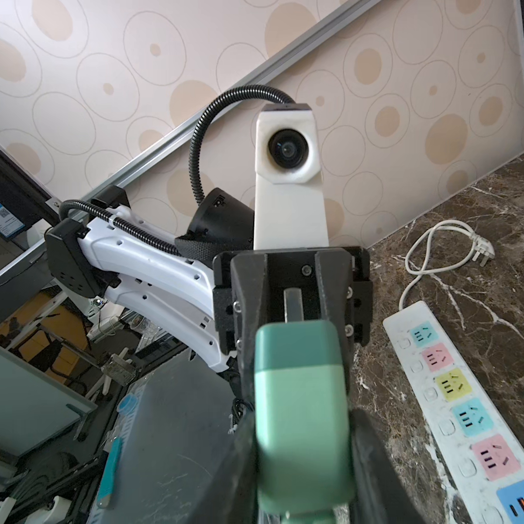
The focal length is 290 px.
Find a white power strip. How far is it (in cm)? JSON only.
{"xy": [463, 409], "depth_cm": 35.5}
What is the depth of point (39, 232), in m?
0.761
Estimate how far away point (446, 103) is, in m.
0.651
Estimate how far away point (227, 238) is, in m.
0.257
